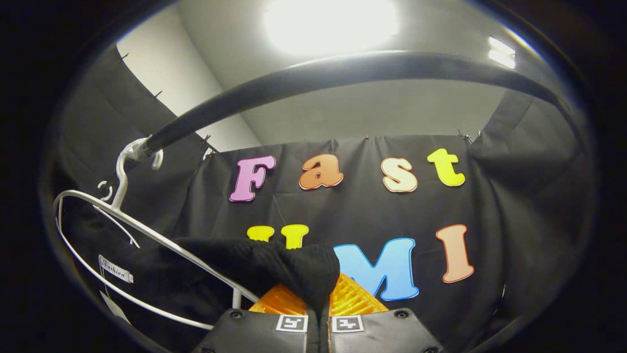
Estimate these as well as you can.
Who's farther from the camera here, the surface at (250, 168) or the surface at (340, 108)?

surface at (340, 108)

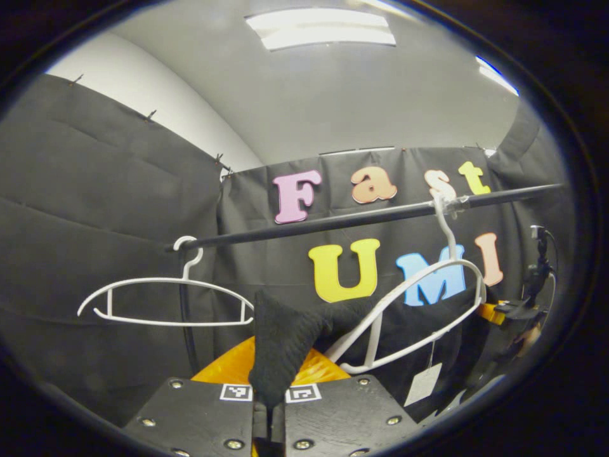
Who's farther from the camera here, the black rail @ (365, 219) or the surface at (172, 151)?

surface at (172, 151)

